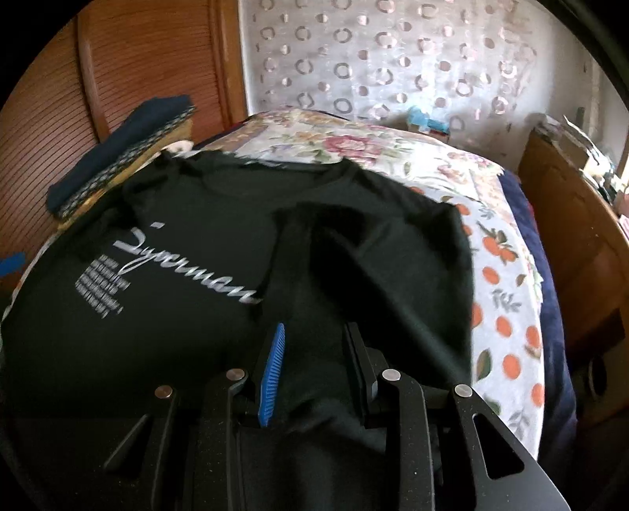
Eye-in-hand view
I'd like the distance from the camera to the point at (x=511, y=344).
~133 millimetres.
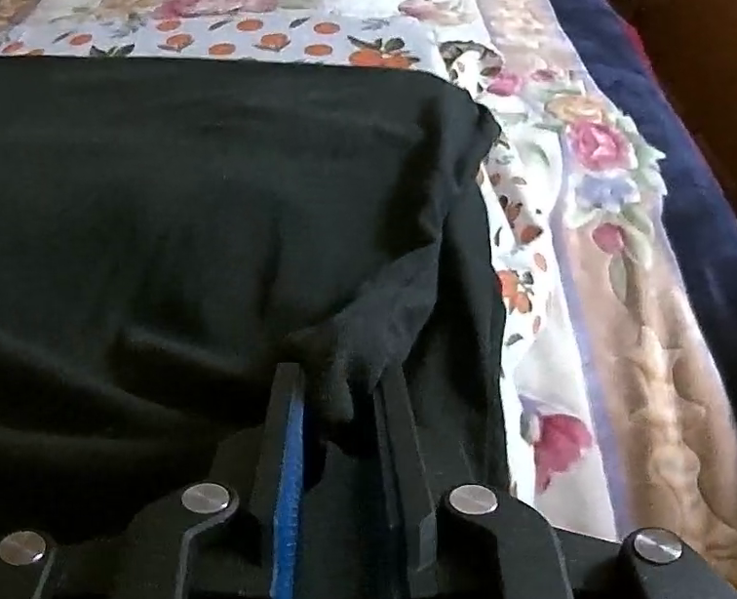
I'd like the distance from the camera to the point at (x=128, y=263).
~194 millimetres.
